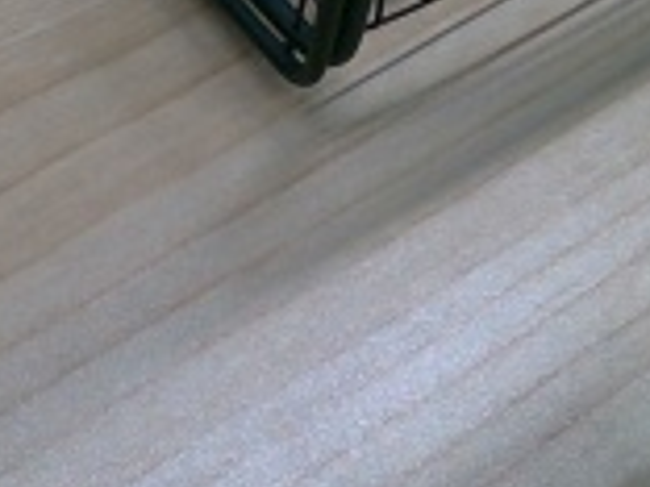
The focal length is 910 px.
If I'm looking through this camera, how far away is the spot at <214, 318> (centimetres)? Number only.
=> 11
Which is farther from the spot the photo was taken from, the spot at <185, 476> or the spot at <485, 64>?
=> spot at <485, 64>
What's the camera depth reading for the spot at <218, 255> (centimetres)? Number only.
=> 11
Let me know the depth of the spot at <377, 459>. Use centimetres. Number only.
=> 10
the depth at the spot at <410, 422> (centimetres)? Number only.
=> 10
